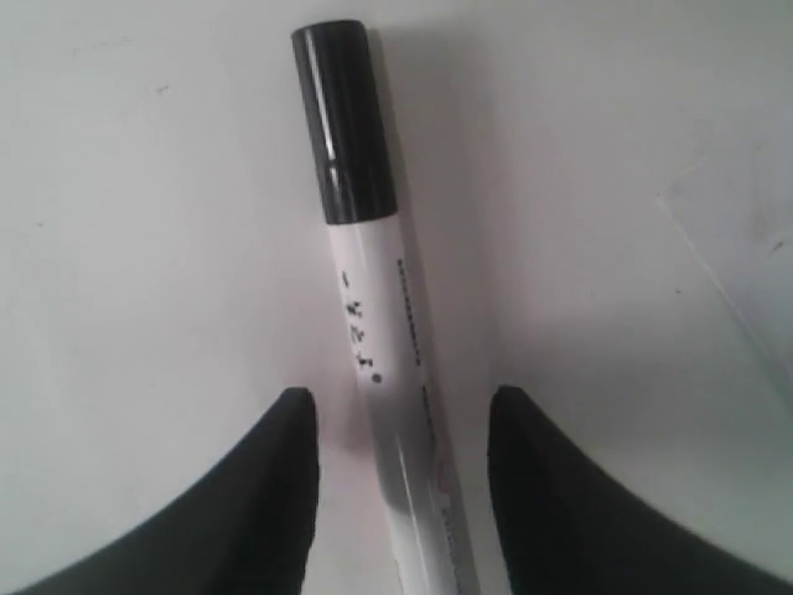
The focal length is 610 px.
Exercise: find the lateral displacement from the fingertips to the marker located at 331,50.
Left by 0.5 in
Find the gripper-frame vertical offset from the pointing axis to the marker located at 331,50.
Up by 2.8 in
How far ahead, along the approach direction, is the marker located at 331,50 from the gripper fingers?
0.4 in
